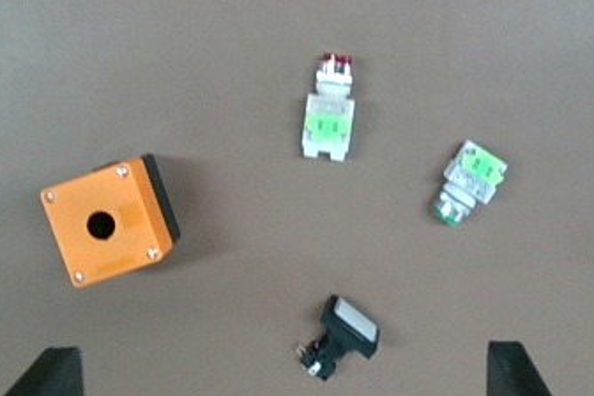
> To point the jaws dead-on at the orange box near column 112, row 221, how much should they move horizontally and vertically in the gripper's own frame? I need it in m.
left 0.158 metres and down 0.061 metres
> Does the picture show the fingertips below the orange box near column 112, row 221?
yes
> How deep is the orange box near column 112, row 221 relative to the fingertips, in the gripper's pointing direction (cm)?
35.2 centimetres
